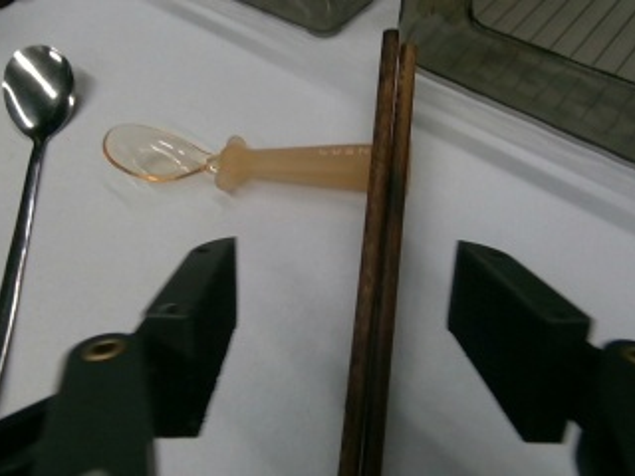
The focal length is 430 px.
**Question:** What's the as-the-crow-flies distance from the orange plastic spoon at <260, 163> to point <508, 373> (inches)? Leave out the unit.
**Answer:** 5.0

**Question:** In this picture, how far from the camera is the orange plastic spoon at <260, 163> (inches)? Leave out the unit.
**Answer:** 7.0

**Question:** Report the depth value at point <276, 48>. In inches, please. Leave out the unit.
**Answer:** 9.1

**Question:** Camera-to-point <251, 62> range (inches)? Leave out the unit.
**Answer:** 8.9

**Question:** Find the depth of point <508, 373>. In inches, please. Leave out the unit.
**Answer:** 3.1

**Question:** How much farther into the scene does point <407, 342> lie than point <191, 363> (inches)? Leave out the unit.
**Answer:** 2.9

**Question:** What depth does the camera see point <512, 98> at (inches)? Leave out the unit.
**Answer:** 7.4

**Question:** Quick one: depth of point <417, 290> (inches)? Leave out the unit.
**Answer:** 6.0

